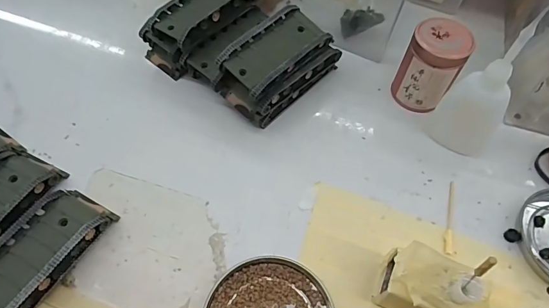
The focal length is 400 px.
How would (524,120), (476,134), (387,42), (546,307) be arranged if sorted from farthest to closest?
(387,42) → (524,120) → (476,134) → (546,307)

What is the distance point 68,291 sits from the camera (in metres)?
0.254

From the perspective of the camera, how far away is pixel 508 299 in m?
0.230

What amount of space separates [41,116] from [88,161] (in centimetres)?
6.3

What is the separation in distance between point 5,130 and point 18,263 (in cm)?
12.3

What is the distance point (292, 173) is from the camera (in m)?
0.308

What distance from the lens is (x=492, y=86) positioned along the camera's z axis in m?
0.273

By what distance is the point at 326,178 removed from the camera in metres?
0.306

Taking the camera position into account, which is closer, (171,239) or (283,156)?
(171,239)

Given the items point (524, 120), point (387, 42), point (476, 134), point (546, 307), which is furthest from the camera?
point (387, 42)

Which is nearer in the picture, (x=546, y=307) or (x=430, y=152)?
(x=546, y=307)

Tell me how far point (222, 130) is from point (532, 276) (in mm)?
246

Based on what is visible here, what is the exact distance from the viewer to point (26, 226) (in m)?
0.259

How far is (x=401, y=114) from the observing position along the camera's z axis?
34.0 centimetres

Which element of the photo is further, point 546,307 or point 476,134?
point 476,134

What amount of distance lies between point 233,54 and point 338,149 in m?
0.111

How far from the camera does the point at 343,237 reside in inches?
11.07

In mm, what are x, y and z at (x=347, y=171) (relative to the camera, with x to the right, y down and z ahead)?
(56, 14, 311)

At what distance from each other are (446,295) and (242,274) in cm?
12.3

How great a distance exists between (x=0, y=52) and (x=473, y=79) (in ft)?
1.350

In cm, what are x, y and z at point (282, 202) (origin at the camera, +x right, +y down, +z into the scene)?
(0.6, 3.5, 29.3)

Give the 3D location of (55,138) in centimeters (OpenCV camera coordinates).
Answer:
(-17.3, -1.2, 31.6)

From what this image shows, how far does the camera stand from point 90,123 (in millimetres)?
328
